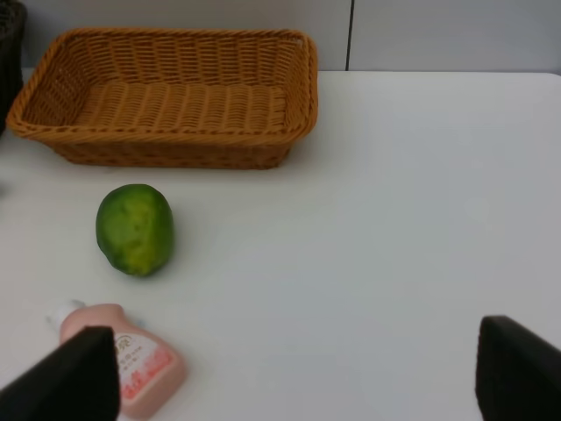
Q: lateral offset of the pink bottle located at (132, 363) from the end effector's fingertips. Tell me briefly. 3.9 inches left or so.
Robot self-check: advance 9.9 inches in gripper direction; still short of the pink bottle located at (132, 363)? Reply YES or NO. NO.
